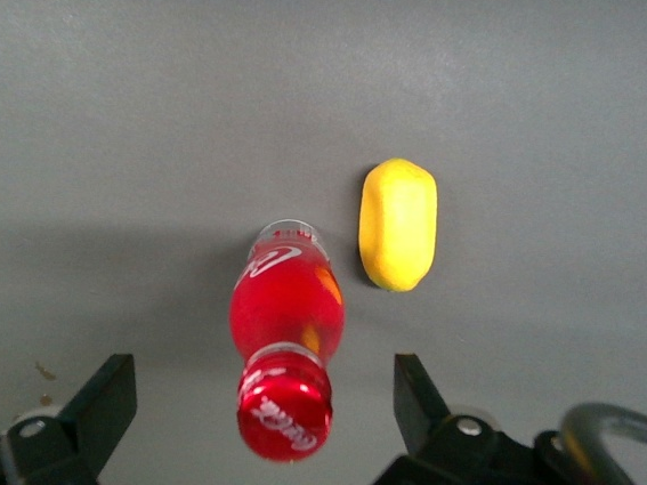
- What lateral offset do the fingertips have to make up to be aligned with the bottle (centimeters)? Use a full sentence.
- To be in line with the bottle, the fingertips should slide 1.0 centimetres right.
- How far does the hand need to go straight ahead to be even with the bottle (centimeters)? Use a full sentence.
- Along where the gripper points, the separation between its tips and the bottle is 0.9 centimetres.
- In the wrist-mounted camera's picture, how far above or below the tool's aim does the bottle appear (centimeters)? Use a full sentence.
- The tool-frame vertical offset from the gripper line to the bottle comes out to 1.5 centimetres up.
